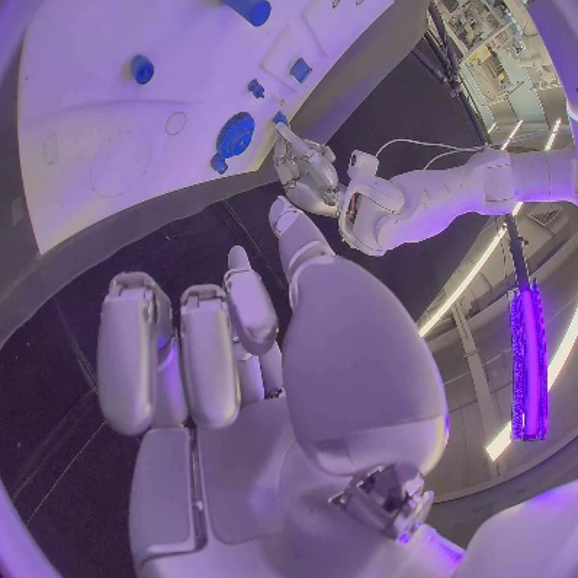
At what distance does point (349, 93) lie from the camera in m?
0.419

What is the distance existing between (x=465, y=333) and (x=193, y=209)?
2.943 m

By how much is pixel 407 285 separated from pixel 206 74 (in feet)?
4.149

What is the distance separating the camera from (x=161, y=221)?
267mm

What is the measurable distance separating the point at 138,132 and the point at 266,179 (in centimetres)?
42.3

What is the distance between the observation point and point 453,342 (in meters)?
2.091

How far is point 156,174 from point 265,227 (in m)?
0.741

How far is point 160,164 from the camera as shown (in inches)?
7.03

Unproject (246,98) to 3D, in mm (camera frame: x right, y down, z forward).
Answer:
(-58, -196, 202)

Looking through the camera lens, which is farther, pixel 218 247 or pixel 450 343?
pixel 450 343

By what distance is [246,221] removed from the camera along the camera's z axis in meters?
0.909

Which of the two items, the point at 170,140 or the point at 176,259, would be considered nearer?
the point at 170,140

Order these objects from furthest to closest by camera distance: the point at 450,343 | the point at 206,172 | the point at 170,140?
the point at 450,343
the point at 206,172
the point at 170,140

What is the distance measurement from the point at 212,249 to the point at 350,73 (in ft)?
2.364

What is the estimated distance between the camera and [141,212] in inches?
8.18

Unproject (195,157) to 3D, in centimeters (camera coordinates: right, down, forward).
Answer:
(-12.7, -13.9, 22.2)

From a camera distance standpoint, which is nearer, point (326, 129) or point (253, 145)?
point (253, 145)

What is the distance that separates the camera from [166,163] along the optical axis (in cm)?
18.5

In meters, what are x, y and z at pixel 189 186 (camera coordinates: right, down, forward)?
(-0.153, -0.124, 0.261)

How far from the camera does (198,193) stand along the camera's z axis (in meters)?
0.300

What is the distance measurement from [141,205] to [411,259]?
49.66 inches

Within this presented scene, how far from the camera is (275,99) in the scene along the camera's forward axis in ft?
0.809

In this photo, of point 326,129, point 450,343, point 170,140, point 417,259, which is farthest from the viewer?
point 450,343
